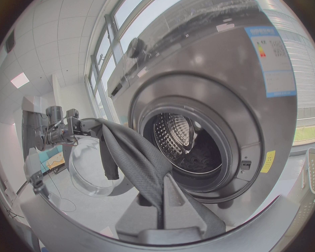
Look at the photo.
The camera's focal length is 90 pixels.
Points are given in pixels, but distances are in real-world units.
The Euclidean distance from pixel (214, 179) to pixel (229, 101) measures 23 cm.
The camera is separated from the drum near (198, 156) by 35 cm.
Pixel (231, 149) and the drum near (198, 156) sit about 23 cm from each other.
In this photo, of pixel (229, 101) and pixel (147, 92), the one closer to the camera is pixel (229, 101).
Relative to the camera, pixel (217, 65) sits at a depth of 10 cm.
